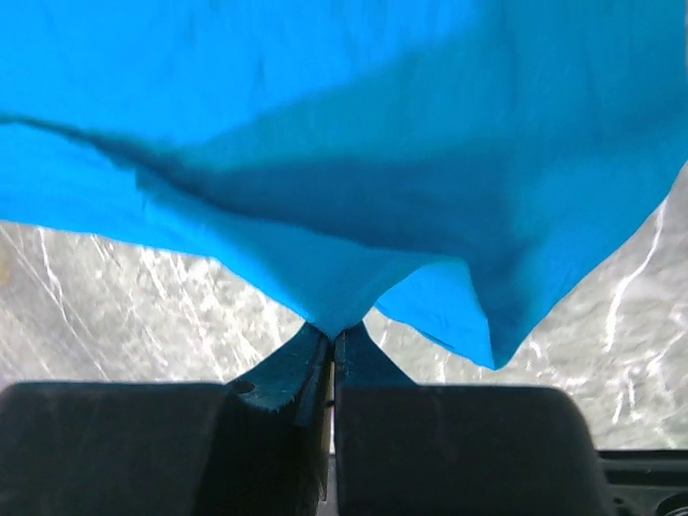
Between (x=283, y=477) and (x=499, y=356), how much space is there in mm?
195

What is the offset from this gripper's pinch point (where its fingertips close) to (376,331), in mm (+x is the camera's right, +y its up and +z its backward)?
(21, -31, -127)

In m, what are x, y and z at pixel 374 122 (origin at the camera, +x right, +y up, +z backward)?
(0.010, 0.062, -0.197)

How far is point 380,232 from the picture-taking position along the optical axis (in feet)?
0.719

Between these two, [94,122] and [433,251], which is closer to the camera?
[433,251]

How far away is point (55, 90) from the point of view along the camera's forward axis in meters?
0.254

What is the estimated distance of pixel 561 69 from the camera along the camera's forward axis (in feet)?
0.518

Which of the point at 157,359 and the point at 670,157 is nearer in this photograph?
the point at 670,157

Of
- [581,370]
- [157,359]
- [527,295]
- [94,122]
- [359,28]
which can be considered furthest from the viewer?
[157,359]

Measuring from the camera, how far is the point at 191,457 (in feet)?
0.100

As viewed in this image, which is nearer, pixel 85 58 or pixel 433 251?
pixel 433 251

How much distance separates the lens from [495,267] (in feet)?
0.673

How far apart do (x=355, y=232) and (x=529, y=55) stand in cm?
11.2

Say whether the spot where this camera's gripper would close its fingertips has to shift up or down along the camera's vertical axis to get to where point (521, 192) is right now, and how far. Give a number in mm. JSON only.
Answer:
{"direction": "up", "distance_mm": 46}

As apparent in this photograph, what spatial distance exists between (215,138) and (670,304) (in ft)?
0.796

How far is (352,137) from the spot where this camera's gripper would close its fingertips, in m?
0.093

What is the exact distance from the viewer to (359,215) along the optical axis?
21.9cm

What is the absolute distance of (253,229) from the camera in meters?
0.239

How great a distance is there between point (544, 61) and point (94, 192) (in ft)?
0.894

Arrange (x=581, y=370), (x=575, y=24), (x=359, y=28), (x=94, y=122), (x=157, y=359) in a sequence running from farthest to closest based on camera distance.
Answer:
(x=157, y=359), (x=94, y=122), (x=581, y=370), (x=359, y=28), (x=575, y=24)

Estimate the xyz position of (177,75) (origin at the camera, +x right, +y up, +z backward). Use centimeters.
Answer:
(-9.3, 9.6, -22.3)

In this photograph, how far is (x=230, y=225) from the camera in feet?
0.797

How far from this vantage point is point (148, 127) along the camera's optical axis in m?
0.245

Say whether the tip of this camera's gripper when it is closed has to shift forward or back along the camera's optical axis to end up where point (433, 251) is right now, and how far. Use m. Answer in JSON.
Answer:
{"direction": "forward", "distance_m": 0.064}

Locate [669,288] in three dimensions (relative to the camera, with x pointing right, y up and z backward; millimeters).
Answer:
(143, -15, -189)

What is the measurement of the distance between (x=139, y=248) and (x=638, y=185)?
327 mm

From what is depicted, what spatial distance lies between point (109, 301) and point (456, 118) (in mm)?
361
